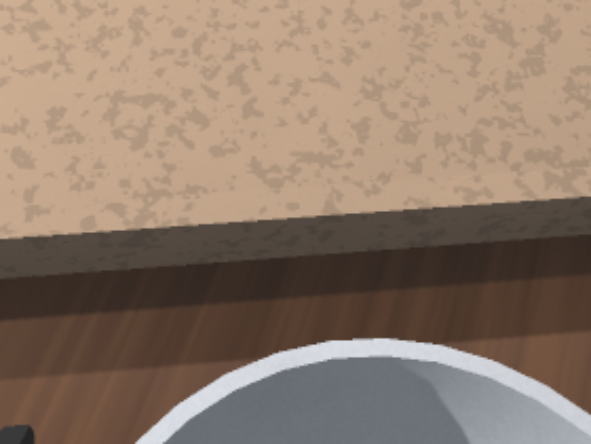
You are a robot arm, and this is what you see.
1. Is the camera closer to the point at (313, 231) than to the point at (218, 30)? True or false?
True.
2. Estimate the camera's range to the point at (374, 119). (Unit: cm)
Looks like 22.1 centimeters.
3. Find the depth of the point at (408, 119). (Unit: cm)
The depth is 22.1 centimeters.
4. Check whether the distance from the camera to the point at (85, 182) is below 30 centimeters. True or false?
True.
